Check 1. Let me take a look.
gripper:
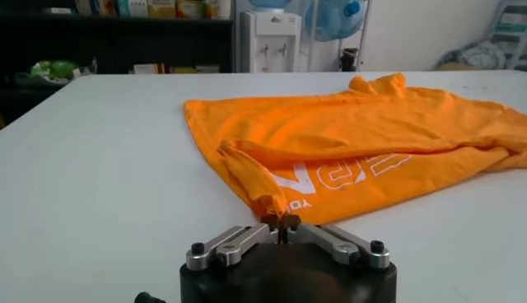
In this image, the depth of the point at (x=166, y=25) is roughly 5.4 feet.
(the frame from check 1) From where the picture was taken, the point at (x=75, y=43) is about 5.2 feet away.
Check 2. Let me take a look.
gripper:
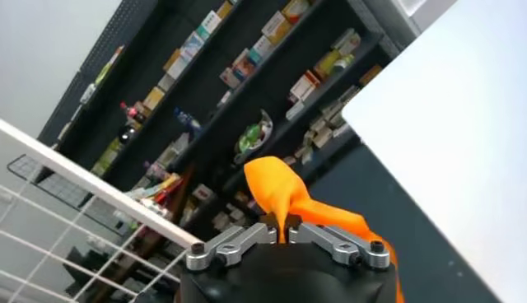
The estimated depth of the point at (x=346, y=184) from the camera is 5.7 feet.
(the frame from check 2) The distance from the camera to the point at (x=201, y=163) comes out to 6.8 feet.
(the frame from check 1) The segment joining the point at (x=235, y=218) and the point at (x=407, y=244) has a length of 0.5 feet.
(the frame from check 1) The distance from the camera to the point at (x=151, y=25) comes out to 5.4 feet.
